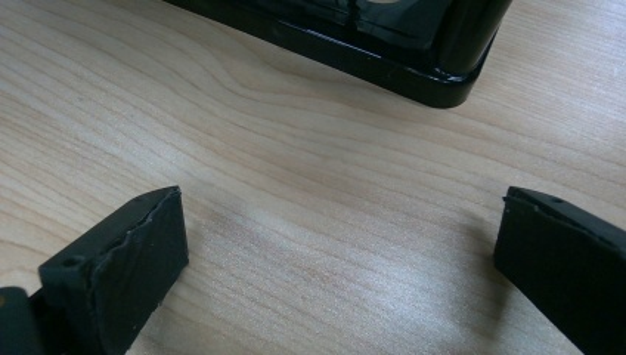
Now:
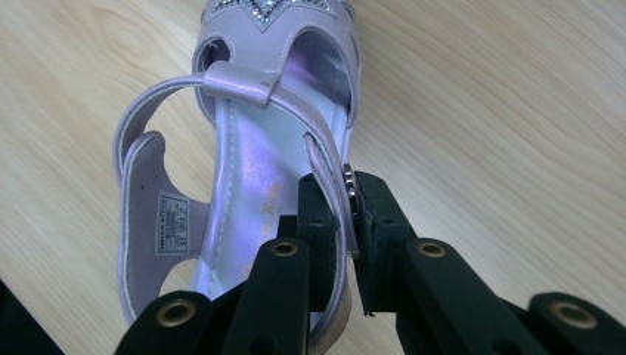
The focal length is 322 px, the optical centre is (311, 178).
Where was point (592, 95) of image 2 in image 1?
out of view
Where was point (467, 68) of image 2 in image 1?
out of view
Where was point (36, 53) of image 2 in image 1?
out of view
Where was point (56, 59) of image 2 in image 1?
out of view
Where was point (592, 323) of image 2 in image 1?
on the gripper
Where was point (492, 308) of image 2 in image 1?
on the gripper
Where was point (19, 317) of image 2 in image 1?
out of view
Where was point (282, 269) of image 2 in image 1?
on the gripper
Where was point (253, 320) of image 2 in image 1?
on the gripper
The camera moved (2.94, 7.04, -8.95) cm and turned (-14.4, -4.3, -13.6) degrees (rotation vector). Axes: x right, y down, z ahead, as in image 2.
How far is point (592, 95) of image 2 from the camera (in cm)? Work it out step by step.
Same point in image 1: out of view, so can't triangulate
Depth ≈ 18.4 cm
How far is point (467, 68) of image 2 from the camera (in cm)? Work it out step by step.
Same point in image 1: out of view, so can't triangulate
Depth ≈ 18.6 cm
